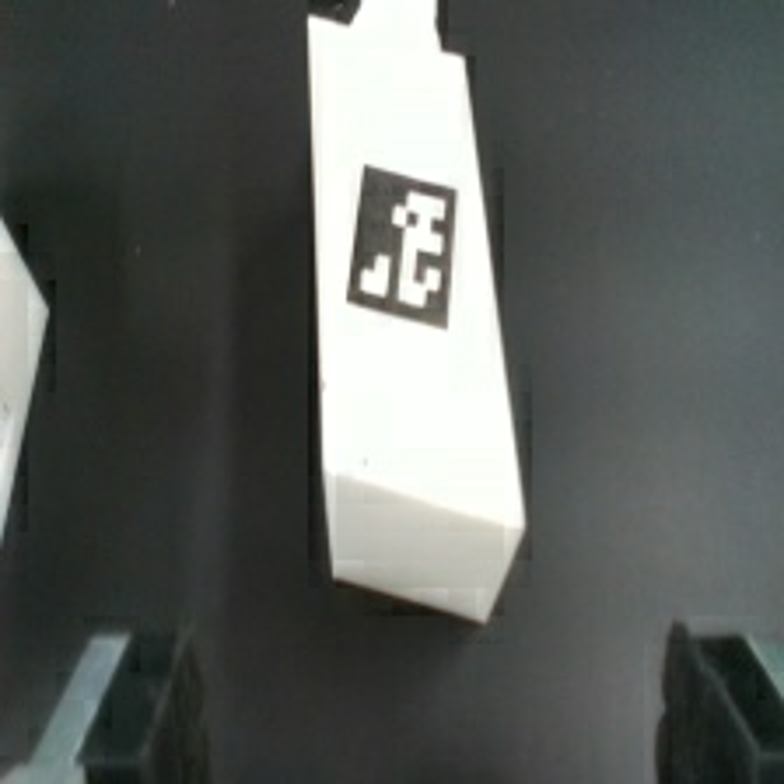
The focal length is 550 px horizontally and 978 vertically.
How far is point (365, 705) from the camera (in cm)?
11.8
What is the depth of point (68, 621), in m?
0.119
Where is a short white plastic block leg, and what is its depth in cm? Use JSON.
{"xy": [421, 491], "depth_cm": 9.4}
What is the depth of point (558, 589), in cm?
12.7
